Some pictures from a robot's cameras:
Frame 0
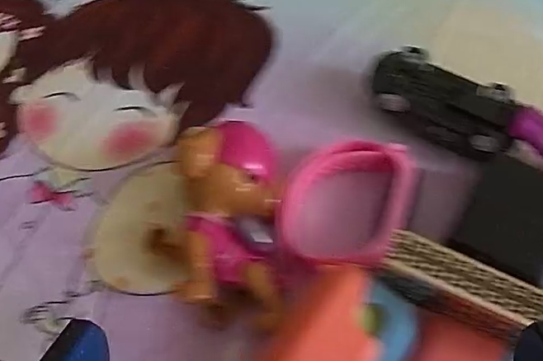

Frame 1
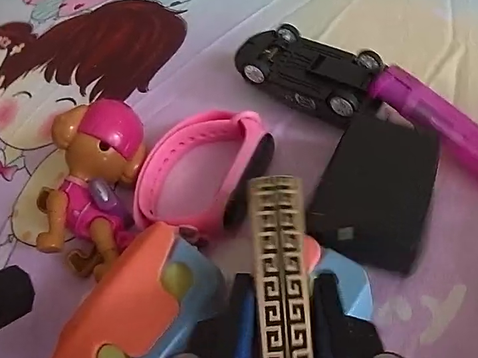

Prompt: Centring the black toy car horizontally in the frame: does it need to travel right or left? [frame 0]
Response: left

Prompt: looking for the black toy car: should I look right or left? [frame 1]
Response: right

